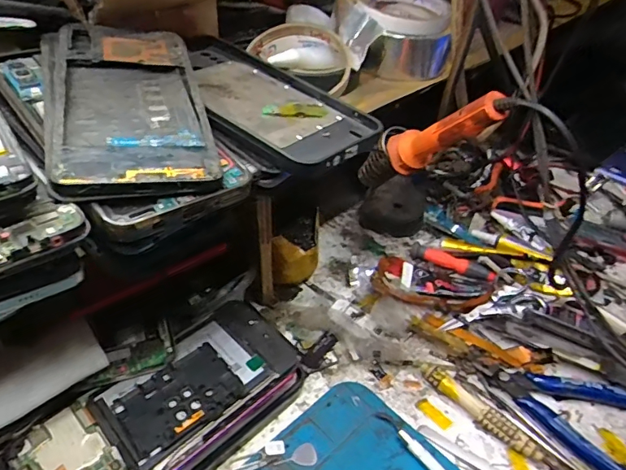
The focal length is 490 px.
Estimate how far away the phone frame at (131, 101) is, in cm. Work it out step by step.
Edge pixels: (43, 139), (215, 140)
Real size ≈ 9.0 cm
Size in the image = sqrt((215 - 43)^2 + (140 - 139)^2) = 172 px
Distance = focal length * real size / size in the image = 490 * 9.0 / 172 = 25.6 cm
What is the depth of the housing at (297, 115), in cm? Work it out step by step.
Edge pixels: (187, 44), (376, 143)
Real size ≈ 13.8 cm
Size in the image = sqrt((376 - 187)^2 + (143 - 44)^2) = 213 px
Distance = focal length * real size / size in the image = 490 * 13.8 / 213 = 31.7 cm
